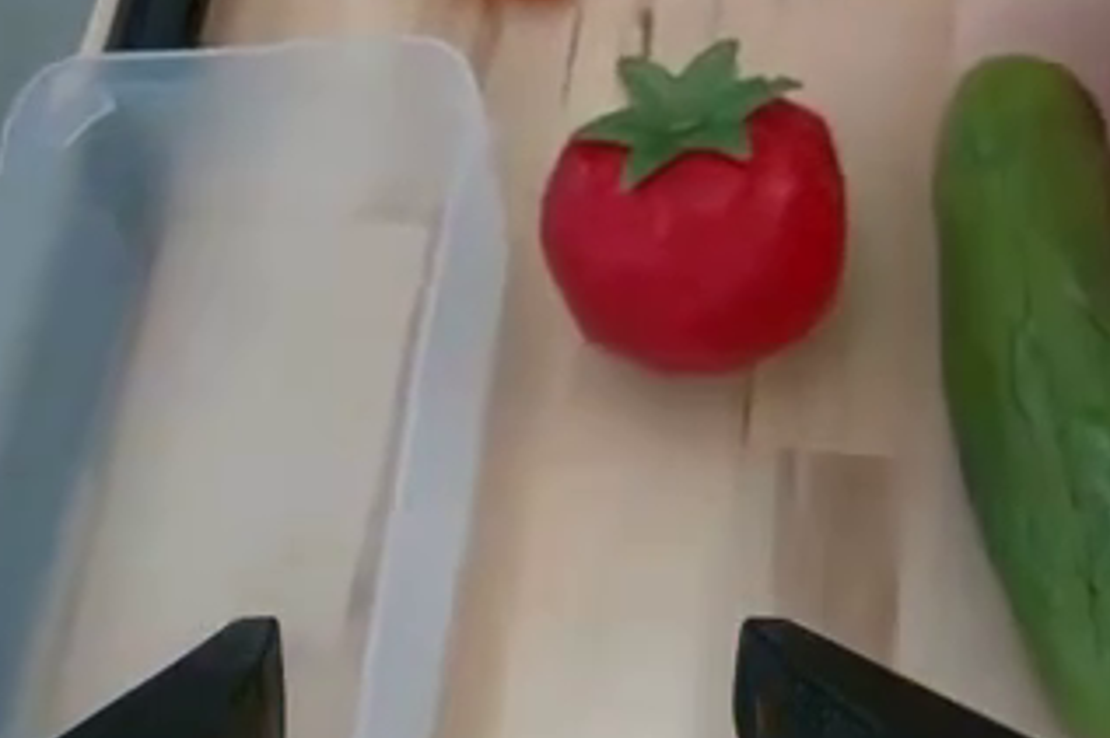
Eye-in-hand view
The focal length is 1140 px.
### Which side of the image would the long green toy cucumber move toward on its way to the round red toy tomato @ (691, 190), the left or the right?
Left.

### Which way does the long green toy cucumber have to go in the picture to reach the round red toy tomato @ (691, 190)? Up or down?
Up.

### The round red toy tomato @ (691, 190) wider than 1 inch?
Yes.

